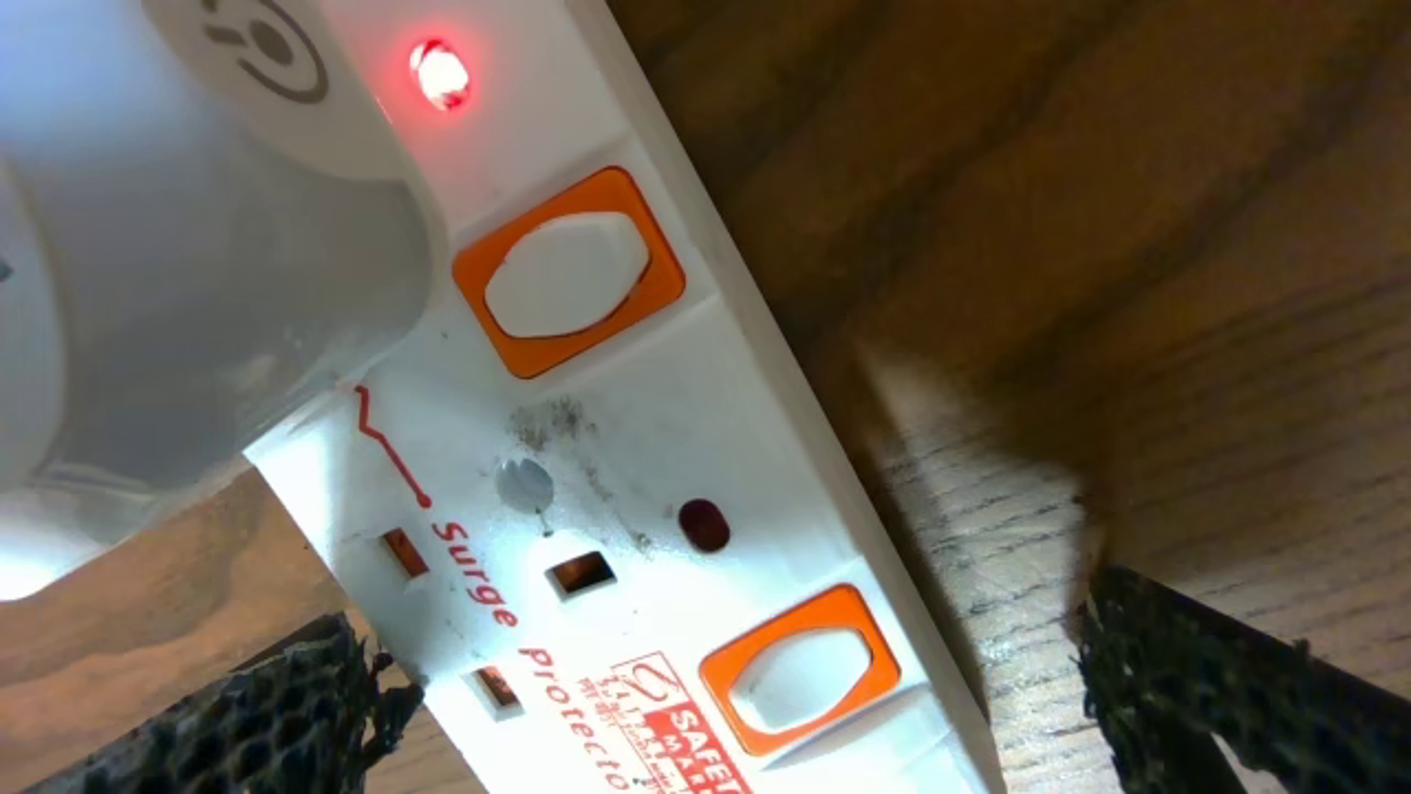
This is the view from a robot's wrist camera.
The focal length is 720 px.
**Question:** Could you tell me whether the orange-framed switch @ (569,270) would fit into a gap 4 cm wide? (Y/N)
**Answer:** Y

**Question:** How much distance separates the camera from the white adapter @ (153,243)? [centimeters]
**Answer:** 4.5 cm

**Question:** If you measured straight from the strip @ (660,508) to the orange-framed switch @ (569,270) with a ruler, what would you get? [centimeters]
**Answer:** 2.7 cm

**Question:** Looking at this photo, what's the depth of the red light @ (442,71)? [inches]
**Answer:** 2.7 in

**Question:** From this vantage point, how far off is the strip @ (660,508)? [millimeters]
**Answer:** 79 mm

